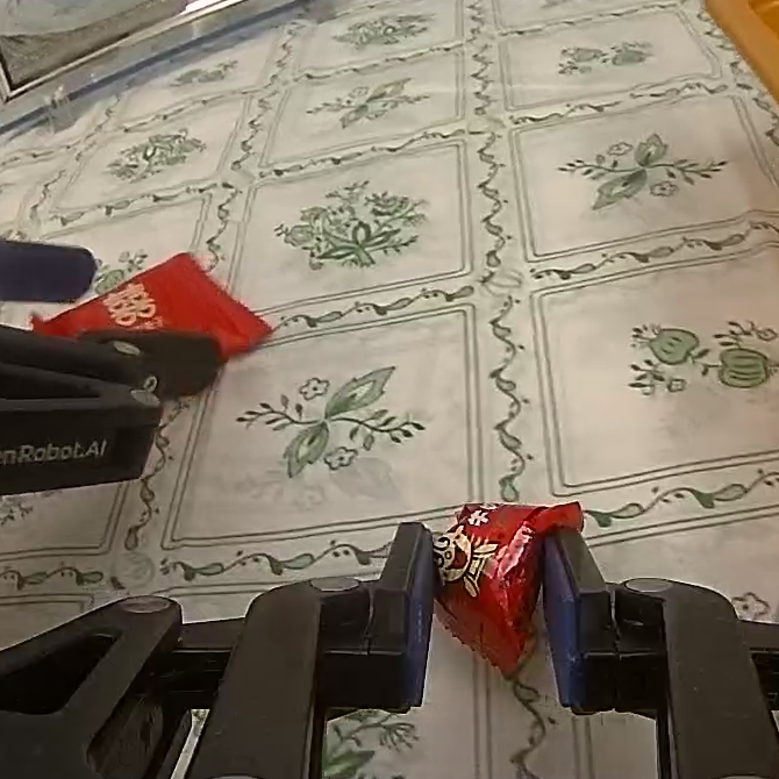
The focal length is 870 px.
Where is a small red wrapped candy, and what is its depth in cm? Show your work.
Pixel: (494, 565)
Endpoints: (462, 642), (520, 505)
Apparent span = √((520 − 462)² + (642 − 505)²) = 149 px
Real span ≈ 2.5 cm
Distance from the camera = focal length × real span / apparent span = 870 × 2.5 / 149 = 14.6 cm
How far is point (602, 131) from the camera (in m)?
0.30
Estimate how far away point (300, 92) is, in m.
0.38
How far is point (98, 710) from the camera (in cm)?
6.5
